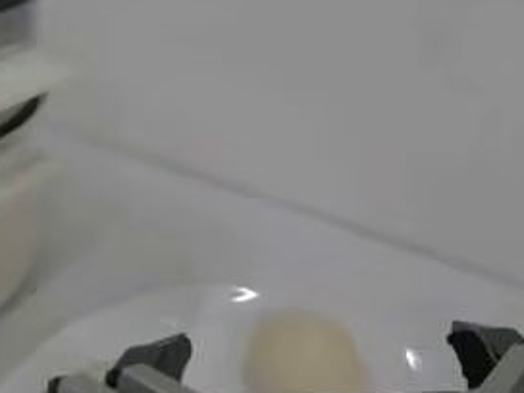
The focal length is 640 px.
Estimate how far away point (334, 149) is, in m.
0.615
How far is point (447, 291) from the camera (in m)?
0.582
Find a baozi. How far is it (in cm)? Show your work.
Pixel: (301, 353)
Edges: (245, 354), (357, 354)
Apparent span = 357 - 245 = 112 px
Actual span ~ 7.8 cm
Distance = focal length * actual span / apparent span = 640 * 7.8 / 112 = 44.6 cm
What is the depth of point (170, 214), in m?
0.617
